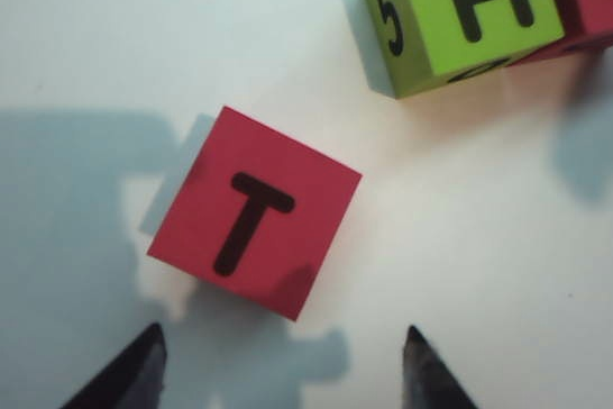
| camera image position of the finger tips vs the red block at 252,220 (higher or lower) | lower |
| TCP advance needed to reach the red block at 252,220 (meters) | 0.06 |
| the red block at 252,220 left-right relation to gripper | left |
